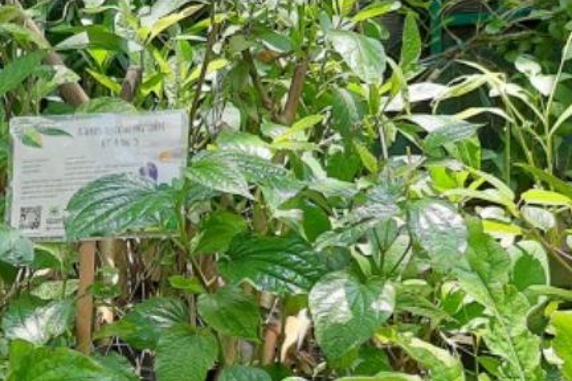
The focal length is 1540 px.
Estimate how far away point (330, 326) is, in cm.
203.0
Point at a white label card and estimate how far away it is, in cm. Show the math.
Position in the image: (86, 160)
Edge pixels: (9, 188), (188, 122)
Apparent span = √((188 − 9)² + (188 − 122)²) = 191 px
Actual span ≈ 26.5 cm
Distance = focal length × actual span / apparent span = 1540 × 26.5 / 191 = 213.7 cm
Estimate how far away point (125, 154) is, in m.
2.139
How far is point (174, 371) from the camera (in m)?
2.158
